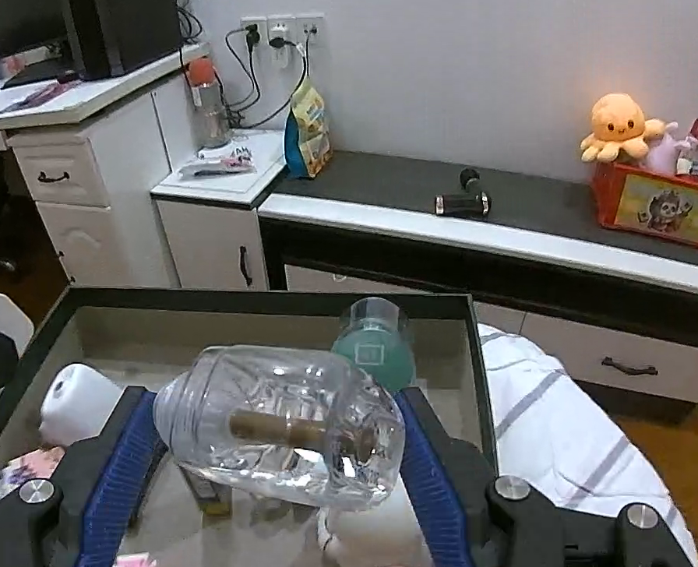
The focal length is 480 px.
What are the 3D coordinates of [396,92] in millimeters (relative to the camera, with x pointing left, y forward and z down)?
(-136, 1193, -498)

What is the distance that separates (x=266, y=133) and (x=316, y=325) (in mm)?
1143

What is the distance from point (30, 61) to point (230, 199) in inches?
44.67

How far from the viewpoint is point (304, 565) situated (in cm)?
21.3

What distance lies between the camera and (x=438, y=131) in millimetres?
1220

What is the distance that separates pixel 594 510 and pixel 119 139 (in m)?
1.134

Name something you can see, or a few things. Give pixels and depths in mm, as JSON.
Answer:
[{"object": "red toy box", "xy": [656, 203], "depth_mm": 924}, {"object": "orange plush octopus", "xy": [621, 125], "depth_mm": 893}, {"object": "white desk", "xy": [29, 107], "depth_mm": 934}, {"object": "striped bed cover", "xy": [576, 429], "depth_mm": 270}, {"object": "tray", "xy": [470, 367], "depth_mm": 274}, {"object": "low black-and-white sideboard", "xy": [513, 241], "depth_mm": 965}]

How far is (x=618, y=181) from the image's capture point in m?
0.936

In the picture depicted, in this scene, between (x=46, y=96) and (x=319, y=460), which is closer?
(x=319, y=460)

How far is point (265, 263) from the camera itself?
1.186 meters

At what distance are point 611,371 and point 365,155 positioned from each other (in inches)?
33.67

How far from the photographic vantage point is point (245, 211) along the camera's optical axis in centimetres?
109.6

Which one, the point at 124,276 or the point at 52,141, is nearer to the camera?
the point at 52,141

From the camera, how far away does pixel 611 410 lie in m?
1.080

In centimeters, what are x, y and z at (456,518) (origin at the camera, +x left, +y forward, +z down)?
(-2.0, 7.4, 4.0)

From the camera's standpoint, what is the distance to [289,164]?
1.206 metres

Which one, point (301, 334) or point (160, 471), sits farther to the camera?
point (301, 334)

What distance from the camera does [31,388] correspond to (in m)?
0.258
